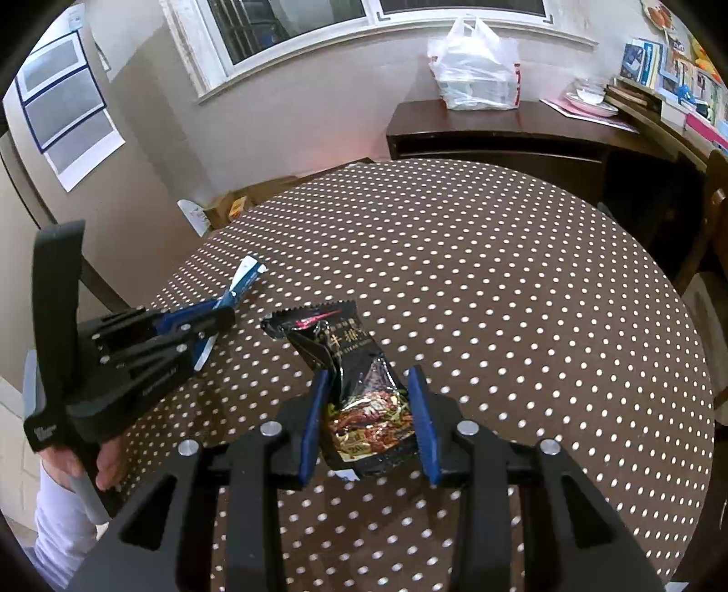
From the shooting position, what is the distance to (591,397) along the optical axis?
0.366 ft

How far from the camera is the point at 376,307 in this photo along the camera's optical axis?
18.9 cm

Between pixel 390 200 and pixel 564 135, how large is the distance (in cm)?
56.8

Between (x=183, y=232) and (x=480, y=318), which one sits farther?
(x=183, y=232)

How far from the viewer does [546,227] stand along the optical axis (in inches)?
7.69

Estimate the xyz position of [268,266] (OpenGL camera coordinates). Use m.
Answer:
(-0.090, 0.036, -0.249)

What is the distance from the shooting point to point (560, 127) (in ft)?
1.571

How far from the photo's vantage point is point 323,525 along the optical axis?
11.0cm

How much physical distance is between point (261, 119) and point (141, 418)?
3.826 ft

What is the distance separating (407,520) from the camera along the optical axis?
0.340ft

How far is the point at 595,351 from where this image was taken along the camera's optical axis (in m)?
0.126

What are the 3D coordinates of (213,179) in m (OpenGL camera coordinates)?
(-0.777, 0.645, -1.180)

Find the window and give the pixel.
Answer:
(296,27)

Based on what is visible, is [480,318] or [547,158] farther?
[547,158]

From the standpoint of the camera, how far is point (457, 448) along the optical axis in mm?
68

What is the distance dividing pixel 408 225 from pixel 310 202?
134mm

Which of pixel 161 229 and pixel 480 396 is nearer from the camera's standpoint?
pixel 480 396

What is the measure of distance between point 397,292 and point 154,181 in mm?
1055
